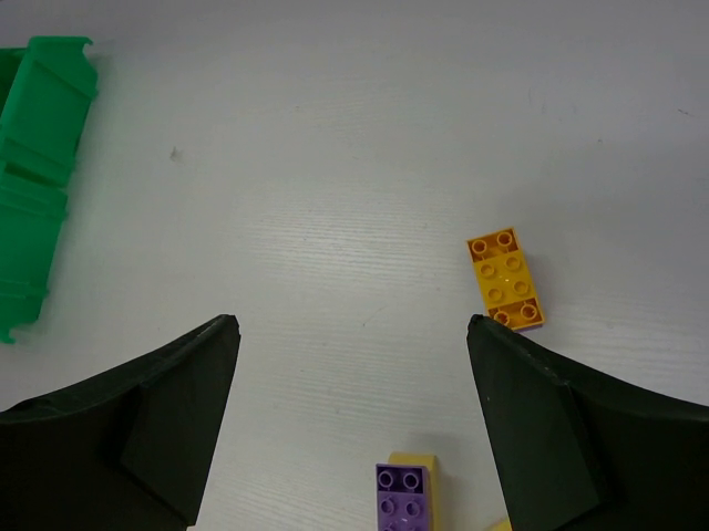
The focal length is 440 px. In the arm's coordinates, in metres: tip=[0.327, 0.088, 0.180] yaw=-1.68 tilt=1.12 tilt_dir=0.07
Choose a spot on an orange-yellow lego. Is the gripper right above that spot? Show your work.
Orange-yellow lego: pixel (511, 299)
Spot straight below the gripper: (440, 347)
Offset right in the image ≈ 0.050 m
Offset up in the image ≈ 0.027 m
Image right, in the arm's axes = (cos(yaw), sin(yaw)) = (cos(-1.68), sin(-1.68)) = (-0.109, -0.994)
Image up, in the arm's axes = (-sin(yaw), cos(yaw)) = (0.994, -0.109)
Move = offset right × image right + offset up × image up = 0.050 × (-0.109, -0.994) + 0.027 × (0.994, -0.109) = (0.021, -0.053) m
New position = tip + move = (0.327, 0.088) + (0.021, -0.053) = (0.348, 0.035) m
Length of the move = √(0.021² + (-0.053)²) = 0.057 m
Lined up (within 0.02 m)? 0.057 ≥ 0.02, so no
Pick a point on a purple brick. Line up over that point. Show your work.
Purple brick: pixel (402, 486)
Spot straight below the gripper: (440, 347)
Offset right in the image ≈ -0.022 m
Offset up in the image ≈ -0.086 m
Image right, in the arm's axes = (cos(yaw), sin(yaw)) = (cos(-1.68), sin(-1.68)) = (-0.109, -0.994)
Image up, in the arm's axes = (-sin(yaw), cos(yaw)) = (0.994, -0.109)
Move = offset right × image right + offset up × image up = -0.022 × (-0.109, -0.994) + (-0.086) × (0.994, -0.109) = (-0.083, 0.031) m
New position = tip + move = (0.327, 0.088) + (-0.083, 0.031) = (0.244, 0.119) m
Length of the move = √((-0.083)² + 0.031²) = 0.089 m
Already lined up (within 0.02 m)? 0.089 ≥ 0.02, so no
